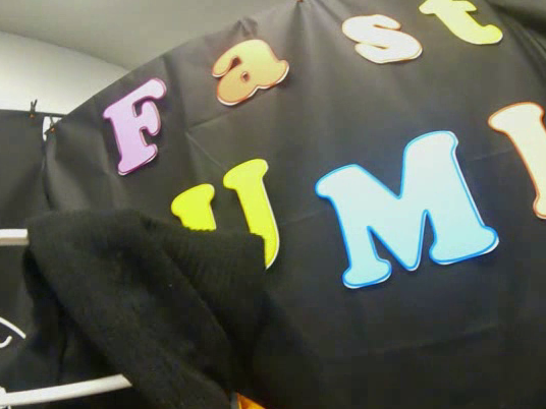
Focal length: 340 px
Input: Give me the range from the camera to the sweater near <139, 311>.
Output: About 116mm
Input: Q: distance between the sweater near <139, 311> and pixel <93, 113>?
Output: About 1278mm
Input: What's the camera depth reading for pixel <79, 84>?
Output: About 2347mm
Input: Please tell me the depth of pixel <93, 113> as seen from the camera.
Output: About 1113mm
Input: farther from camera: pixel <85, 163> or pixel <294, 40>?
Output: Pixel <85, 163>
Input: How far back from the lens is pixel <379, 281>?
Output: About 660mm
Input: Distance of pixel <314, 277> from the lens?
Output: About 720mm
